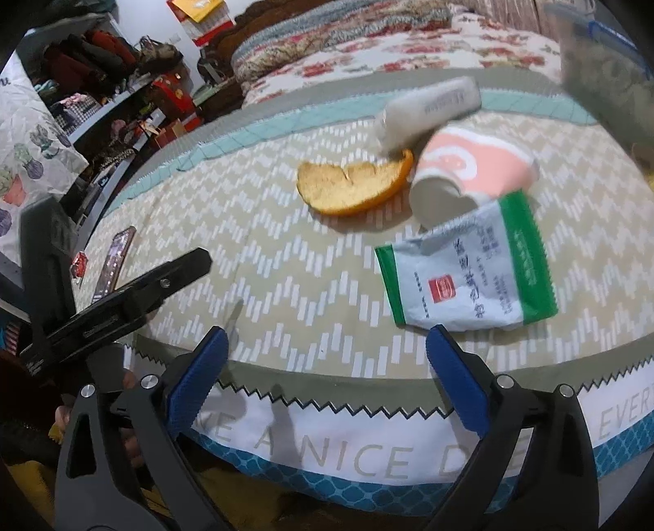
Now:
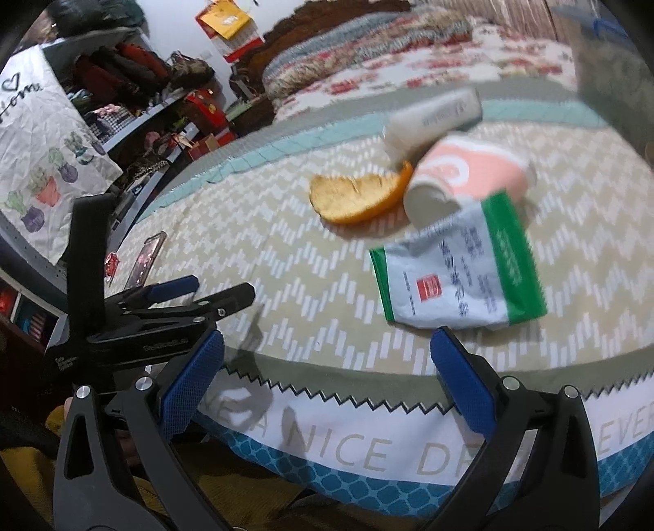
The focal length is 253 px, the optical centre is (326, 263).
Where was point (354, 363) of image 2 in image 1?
[364, 370]
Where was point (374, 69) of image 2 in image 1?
[348, 52]
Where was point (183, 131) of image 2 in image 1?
[149, 117]
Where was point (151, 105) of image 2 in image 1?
[118, 92]
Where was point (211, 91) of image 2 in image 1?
[178, 75]
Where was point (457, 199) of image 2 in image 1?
[472, 196]
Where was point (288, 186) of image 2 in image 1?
[268, 173]
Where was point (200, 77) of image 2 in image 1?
[167, 62]
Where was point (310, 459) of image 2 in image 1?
[326, 473]
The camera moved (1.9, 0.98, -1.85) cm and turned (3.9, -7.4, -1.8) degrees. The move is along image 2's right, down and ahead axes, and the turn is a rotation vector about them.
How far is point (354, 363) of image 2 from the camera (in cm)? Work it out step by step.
In image 1: (364, 370)
Lens distortion: too large to triangulate
Depth: about 14.1 cm
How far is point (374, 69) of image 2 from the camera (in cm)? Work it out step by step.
In image 1: (348, 52)
Lens distortion: too large to triangulate
Depth: about 88.3 cm
